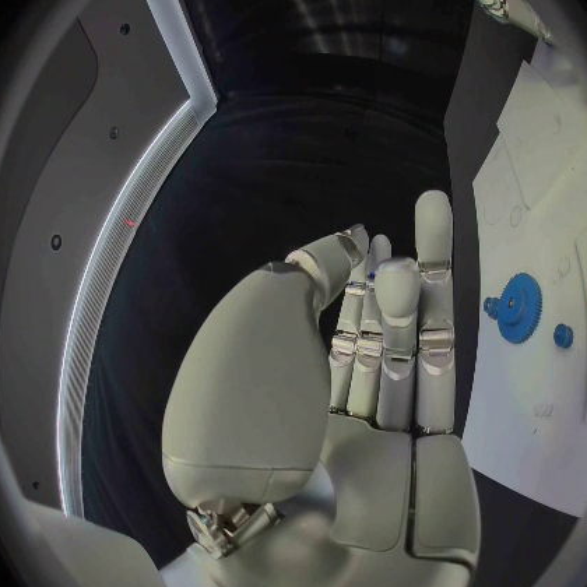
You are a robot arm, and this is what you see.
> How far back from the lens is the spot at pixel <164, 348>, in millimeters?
723 millimeters.
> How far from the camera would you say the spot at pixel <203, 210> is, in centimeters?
88.0 centimeters.
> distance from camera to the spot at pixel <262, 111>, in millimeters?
1035 millimeters.
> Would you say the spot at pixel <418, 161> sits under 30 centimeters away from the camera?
No.
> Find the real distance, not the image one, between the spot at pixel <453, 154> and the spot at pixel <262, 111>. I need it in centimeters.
114.3 centimeters.
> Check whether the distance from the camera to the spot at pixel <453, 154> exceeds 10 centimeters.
Yes.
